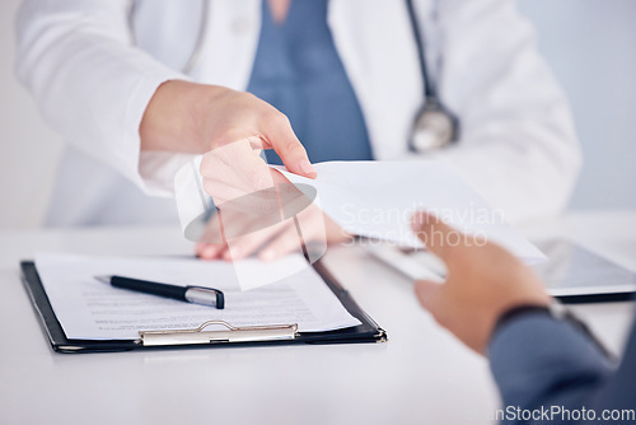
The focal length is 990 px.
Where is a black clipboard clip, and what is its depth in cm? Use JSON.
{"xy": [219, 335], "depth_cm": 64.0}
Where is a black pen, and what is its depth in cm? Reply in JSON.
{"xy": [169, 290], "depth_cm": 69.8}
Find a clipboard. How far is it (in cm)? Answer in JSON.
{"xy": [206, 327], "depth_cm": 64.9}
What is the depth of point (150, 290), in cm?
70.2
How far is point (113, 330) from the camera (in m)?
0.640
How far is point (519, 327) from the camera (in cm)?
48.2
